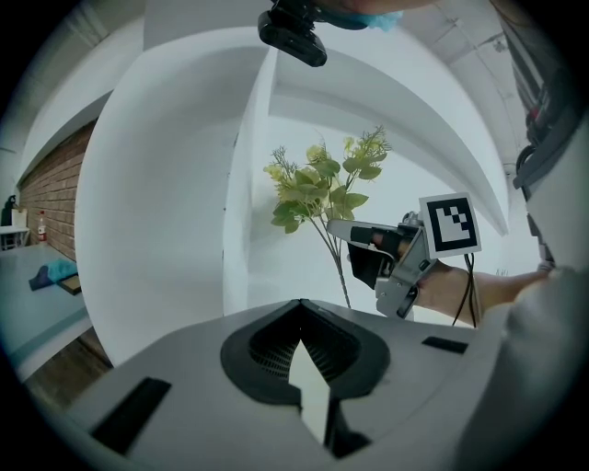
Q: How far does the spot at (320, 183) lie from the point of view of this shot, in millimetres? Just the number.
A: 197
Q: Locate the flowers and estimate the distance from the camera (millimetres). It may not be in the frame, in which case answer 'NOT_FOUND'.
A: (322, 184), 198 mm
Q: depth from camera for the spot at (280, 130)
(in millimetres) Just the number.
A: 314
